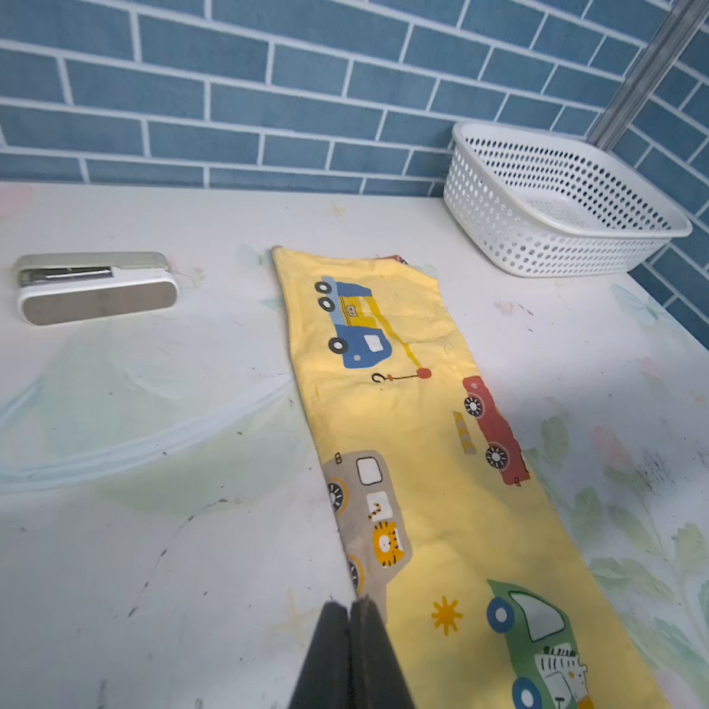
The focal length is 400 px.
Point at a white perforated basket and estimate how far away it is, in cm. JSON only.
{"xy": [547, 223], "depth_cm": 44.1}
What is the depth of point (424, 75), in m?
0.483
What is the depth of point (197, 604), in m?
0.220
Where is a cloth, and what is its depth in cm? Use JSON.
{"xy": [504, 626], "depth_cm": 25.3}
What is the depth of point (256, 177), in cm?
48.9
